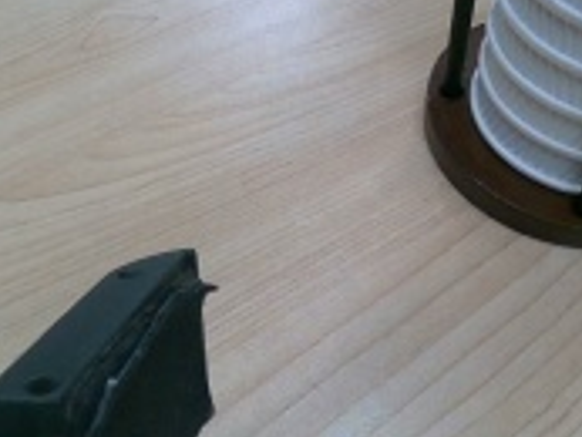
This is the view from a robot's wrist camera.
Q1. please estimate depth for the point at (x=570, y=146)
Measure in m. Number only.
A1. 0.210

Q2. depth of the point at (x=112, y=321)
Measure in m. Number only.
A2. 0.078

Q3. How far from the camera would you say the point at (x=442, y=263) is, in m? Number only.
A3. 0.220

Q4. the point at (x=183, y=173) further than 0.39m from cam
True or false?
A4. false

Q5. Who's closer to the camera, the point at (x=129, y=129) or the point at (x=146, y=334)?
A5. point at (x=146, y=334)

